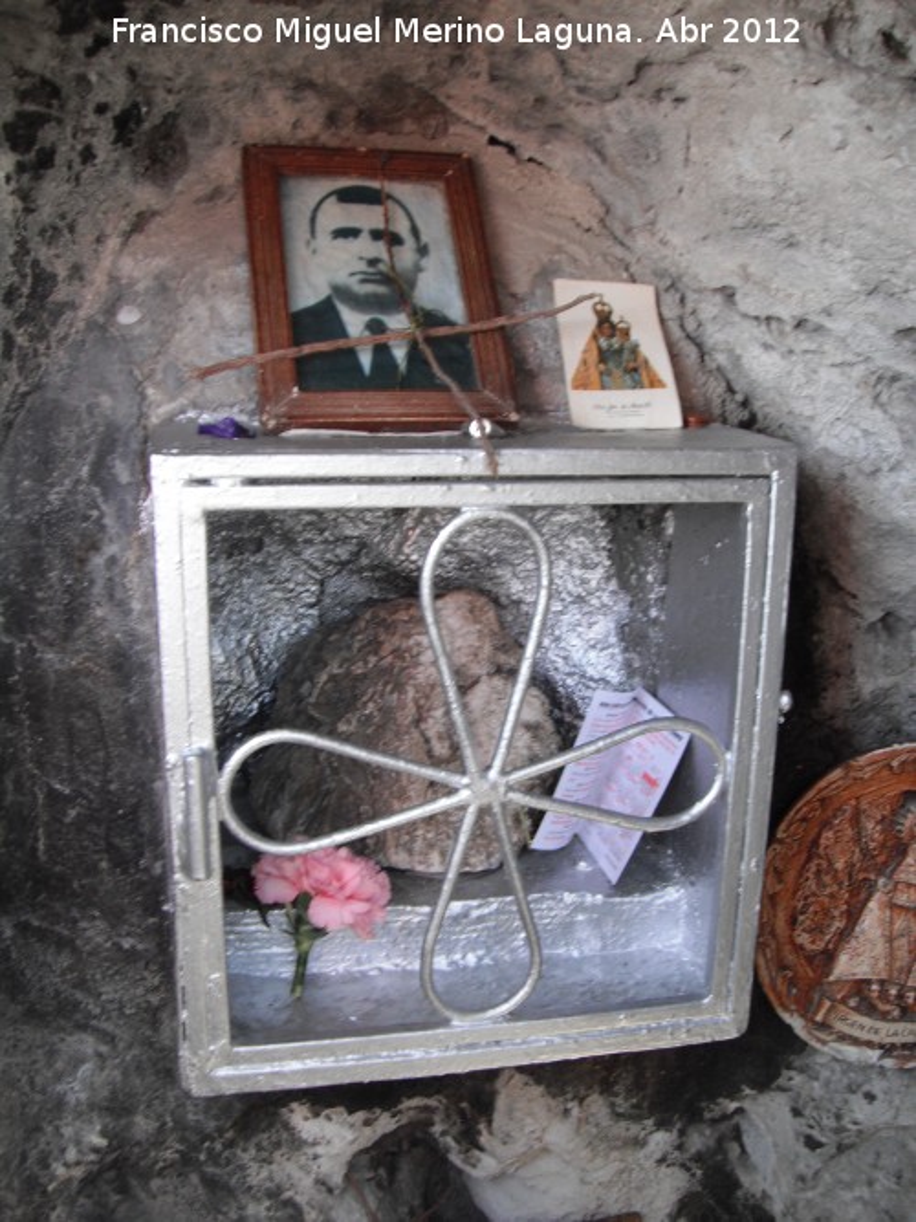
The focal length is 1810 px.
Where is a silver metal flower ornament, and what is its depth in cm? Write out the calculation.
Pixel: (477, 774)
Edge pixels: (422, 982), (546, 550)
Size in pixels = √((546 - 422)² + (982 - 550)²) = 449 px
Actual size ≈ 23.4 cm
Depth = focal length × actual size / size in pixels = 1810 × 23.4 / 449 = 94.3 cm
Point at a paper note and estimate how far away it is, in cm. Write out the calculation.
Pixel: (614, 779)
Edge pixels: (587, 847), (649, 695)
Size in pixels = √((649 - 587)² + (847 - 695)²) = 164 px
Actual size ≈ 9.6 cm
Depth = focal length × actual size / size in pixels = 1810 × 9.6 / 164 = 106.0 cm
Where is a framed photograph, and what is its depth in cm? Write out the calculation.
Pixel: (370, 290)
Edge pixels: (312, 151), (429, 429)
Size in pixels = √((429 - 312)² + (429 - 151)²) = 302 px
Actual size ≈ 16.5 cm
Depth = focal length × actual size / size in pixels = 1810 × 16.5 / 302 = 98.9 cm
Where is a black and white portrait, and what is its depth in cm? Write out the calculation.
Pixel: (372, 283)
Edge pixels: (328, 176), (413, 389)
Size in pixels = √((413 - 328)² + (389 - 176)²) = 229 px
Actual size ≈ 12.5 cm
Depth = focal length × actual size / size in pixels = 1810 × 12.5 / 229 = 98.8 cm
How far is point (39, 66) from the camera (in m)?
0.96
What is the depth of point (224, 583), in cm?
105.3
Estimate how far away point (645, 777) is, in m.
1.04
